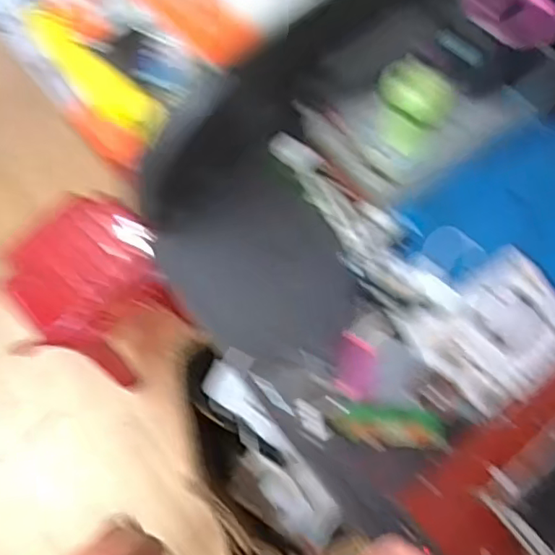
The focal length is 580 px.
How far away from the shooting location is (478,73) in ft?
2.145

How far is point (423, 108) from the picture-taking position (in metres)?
0.585

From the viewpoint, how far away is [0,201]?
1557 mm

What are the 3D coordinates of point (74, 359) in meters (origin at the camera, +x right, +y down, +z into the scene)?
(-0.484, 0.196, 1.381)

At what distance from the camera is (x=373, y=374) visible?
65.7 centimetres

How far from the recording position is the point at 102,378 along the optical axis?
138.8cm

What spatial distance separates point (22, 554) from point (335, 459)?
104.1 cm

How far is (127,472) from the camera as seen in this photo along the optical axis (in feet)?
4.509

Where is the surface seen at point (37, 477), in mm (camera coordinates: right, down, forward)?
(-561, 468, 1353)

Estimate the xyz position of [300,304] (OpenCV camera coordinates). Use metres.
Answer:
(0.028, 0.033, 0.713)

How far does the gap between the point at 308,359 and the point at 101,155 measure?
1105 millimetres

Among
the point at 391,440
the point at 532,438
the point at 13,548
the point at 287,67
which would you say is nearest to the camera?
the point at 532,438

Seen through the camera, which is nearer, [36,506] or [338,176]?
[338,176]

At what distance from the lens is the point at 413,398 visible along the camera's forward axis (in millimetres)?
639

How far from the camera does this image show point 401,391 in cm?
64.4

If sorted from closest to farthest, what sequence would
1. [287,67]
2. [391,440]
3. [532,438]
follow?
[532,438] < [391,440] < [287,67]

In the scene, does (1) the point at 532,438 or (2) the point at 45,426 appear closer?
(1) the point at 532,438

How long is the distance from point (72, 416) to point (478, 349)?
1.069m

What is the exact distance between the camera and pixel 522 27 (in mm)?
595

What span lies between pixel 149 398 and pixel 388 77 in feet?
3.370

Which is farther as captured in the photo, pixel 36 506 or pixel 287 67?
pixel 36 506

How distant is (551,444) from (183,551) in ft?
3.487

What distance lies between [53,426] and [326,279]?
37.45 inches
